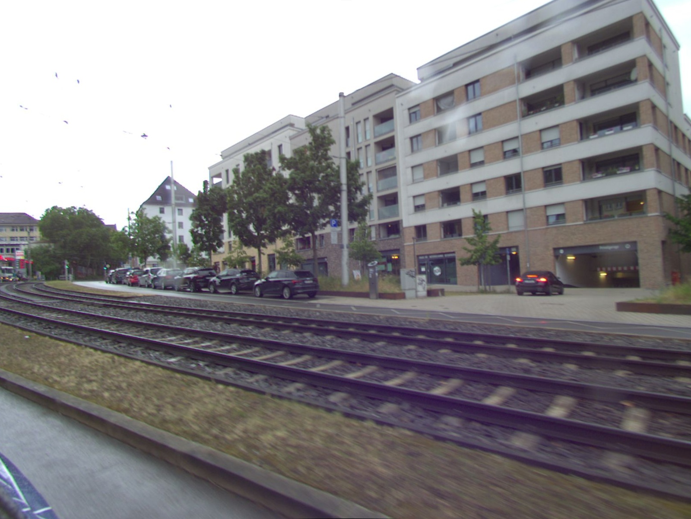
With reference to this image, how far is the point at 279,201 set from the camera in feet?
89.7

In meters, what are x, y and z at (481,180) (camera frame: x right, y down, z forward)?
(11.75, -6.60, 37.08)

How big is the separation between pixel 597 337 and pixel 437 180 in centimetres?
3307

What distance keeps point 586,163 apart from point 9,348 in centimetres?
3551

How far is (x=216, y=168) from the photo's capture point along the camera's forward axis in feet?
241

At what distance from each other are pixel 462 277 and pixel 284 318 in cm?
2882

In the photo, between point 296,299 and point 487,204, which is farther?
point 487,204

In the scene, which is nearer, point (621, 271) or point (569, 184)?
point (569, 184)

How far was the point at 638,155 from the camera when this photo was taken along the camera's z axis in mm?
30326

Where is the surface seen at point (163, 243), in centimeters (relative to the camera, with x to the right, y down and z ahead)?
(-1988, -169, 4729)

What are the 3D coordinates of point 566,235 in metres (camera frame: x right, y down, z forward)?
(16.38, -1.76, 31.84)

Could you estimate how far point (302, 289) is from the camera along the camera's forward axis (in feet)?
69.0

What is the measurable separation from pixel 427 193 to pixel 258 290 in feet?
75.8

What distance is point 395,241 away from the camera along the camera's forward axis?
44.1 m

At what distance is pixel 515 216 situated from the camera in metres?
34.9

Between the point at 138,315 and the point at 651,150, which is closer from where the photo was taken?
the point at 138,315

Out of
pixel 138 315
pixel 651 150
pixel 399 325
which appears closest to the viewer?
pixel 399 325

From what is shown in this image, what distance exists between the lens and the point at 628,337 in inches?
325

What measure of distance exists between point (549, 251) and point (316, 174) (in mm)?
20085

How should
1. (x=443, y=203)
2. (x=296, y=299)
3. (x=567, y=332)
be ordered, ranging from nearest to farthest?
1. (x=567, y=332)
2. (x=296, y=299)
3. (x=443, y=203)

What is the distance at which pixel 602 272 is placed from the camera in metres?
39.9

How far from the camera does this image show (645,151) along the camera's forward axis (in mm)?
29918

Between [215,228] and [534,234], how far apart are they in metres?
25.4
